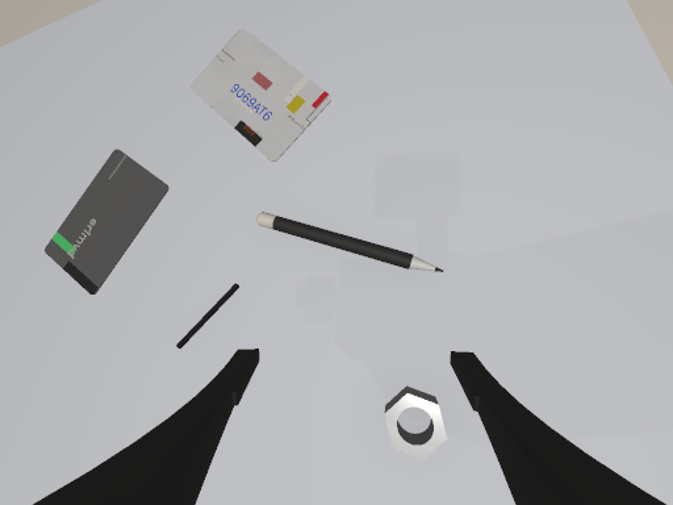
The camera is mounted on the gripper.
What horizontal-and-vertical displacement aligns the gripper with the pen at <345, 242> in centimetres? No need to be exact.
left by 0 cm, up by 2 cm

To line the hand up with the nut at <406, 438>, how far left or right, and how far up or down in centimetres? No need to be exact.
right by 3 cm, down by 7 cm

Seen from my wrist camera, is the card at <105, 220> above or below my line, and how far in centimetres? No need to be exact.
up by 2 cm

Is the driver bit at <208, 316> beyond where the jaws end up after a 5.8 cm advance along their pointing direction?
yes

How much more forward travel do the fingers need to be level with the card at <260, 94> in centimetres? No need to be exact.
~13 cm

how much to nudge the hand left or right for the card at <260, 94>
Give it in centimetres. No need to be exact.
left by 6 cm

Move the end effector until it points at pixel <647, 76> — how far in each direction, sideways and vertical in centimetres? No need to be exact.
right by 15 cm, up by 10 cm

